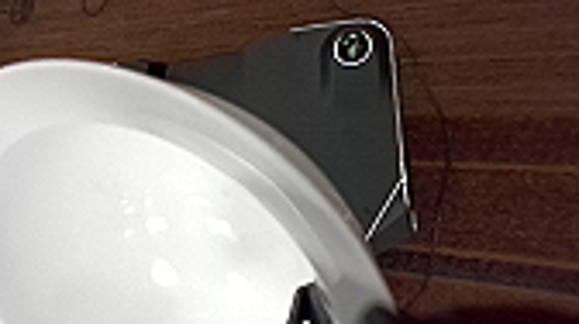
(1) the depth at the surface at column 139, row 249?
Solution: About 160 millimetres.
(2) the depth at the white bowl at column 146, row 215?
Solution: About 157 millimetres.
(3) the depth at the surface at column 305, row 81?
Solution: About 468 millimetres.
(4) the depth at the surface at column 373, row 177?
Solution: About 412 millimetres.
(5) the depth at the surface at column 63, row 132?
Solution: About 146 millimetres.
(6) the depth at the surface at column 198, row 167?
Solution: About 145 millimetres.
(7) Depth reading at the surface at column 146, row 205?
Solution: About 156 millimetres.
